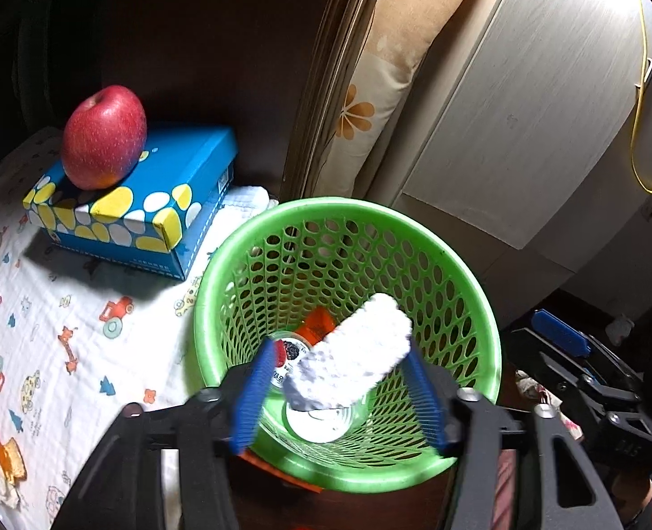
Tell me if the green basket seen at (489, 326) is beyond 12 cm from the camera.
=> Yes
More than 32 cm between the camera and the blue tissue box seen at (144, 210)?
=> No
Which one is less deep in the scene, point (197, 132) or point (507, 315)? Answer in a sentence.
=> I'd say point (197, 132).
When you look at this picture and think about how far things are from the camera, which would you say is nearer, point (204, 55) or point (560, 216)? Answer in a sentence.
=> I'd say point (204, 55).
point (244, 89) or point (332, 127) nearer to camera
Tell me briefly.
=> Point (244, 89).
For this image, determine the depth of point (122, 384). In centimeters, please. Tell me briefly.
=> About 16.6 cm from the camera.
